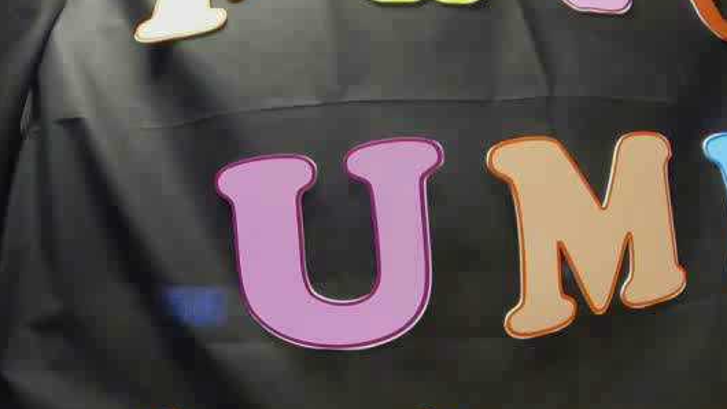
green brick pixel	no green brick in this image
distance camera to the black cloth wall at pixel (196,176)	23.6 inches
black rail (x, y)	no black rail in view
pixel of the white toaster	not in frame
